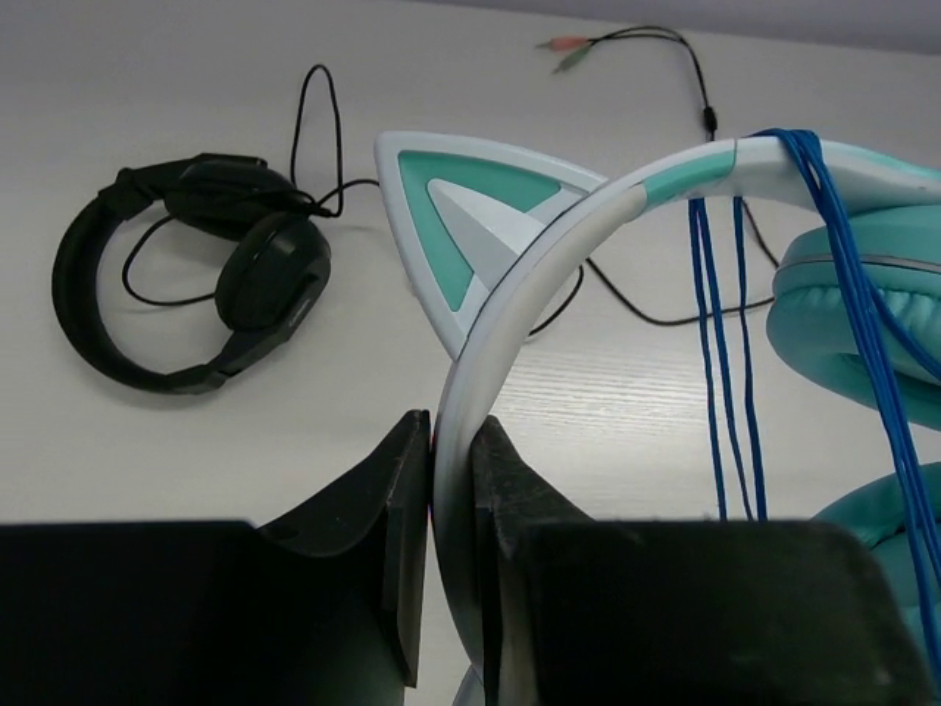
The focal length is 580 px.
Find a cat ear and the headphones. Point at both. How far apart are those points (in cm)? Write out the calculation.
Cat ear: pixel (468, 202), depth ≈ 13.1 cm
Headphones: pixel (230, 197), depth ≈ 36.9 cm
Difference across the image ≈ 17.1 cm
Depth difference = 36.9 − 13.1 = 23.8 cm
Distance = √(difference across the image² + depth difference²) = √(17.1² + 23.8²) = 29.3 cm
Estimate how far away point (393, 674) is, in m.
0.083
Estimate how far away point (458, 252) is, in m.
0.130
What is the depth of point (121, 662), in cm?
3.0
